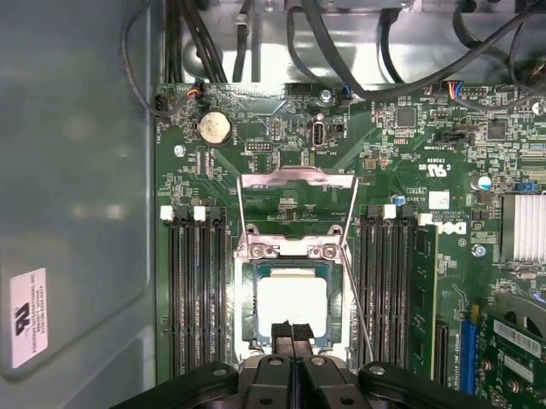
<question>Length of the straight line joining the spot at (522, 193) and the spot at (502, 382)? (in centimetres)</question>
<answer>Around 11.6 cm, point to point.</answer>
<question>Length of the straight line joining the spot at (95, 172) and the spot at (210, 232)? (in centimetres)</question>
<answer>Around 8.4 cm, point to point.</answer>
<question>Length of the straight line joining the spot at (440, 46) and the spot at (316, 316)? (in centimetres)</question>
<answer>Around 20.1 cm, point to point.</answer>
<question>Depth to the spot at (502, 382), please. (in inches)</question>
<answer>I'd estimate 7.3 in.</answer>
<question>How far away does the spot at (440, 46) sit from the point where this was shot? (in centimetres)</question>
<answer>Roughly 23.0 cm from the viewpoint.</answer>
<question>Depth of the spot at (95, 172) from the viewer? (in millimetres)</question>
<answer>Looks like 156 mm.</answer>
